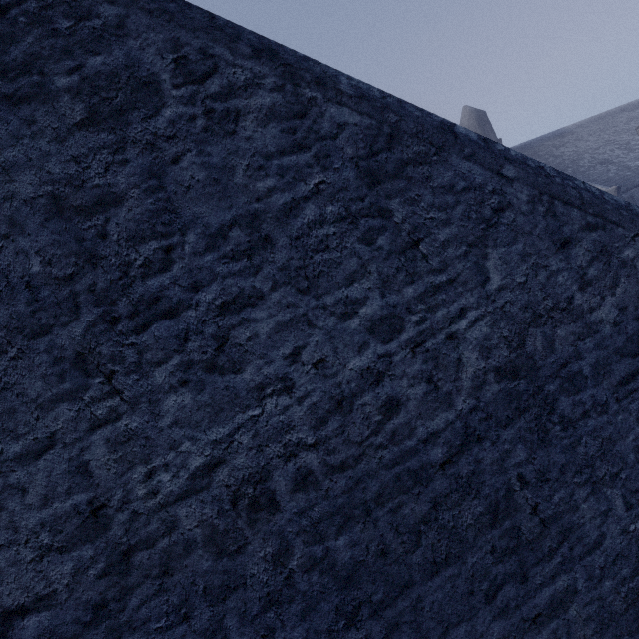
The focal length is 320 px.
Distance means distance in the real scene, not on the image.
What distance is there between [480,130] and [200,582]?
2890 cm

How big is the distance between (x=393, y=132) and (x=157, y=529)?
2652 millimetres

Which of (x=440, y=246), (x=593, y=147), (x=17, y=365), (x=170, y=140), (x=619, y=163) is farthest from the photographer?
(x=593, y=147)

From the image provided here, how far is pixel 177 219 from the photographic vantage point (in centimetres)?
176

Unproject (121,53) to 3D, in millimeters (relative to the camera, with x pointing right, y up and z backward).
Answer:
(-1093, 1468, -1763)

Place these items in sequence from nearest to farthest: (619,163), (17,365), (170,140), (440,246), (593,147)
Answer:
(17,365) → (170,140) → (440,246) → (619,163) → (593,147)

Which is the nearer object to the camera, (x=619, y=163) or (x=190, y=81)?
(x=190, y=81)

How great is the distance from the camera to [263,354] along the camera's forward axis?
1.79 m

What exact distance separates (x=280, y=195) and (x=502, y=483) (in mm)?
2254

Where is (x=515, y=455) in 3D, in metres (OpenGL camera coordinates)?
(1.26, -0.88, -2.05)

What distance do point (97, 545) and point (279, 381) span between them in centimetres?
119

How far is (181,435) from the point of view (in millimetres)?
1689

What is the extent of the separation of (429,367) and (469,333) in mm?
349

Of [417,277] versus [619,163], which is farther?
[619,163]

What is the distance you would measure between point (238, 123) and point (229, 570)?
2.48m

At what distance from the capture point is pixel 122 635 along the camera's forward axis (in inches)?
63.0

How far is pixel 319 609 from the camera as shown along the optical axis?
5.83 feet

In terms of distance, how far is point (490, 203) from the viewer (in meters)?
2.12

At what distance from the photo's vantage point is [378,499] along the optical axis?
187 cm

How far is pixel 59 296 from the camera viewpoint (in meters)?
1.63

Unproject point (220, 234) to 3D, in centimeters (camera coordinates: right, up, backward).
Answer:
(-56, 48, -179)

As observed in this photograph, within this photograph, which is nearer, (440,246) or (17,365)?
(17,365)

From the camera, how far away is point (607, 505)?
7.06ft
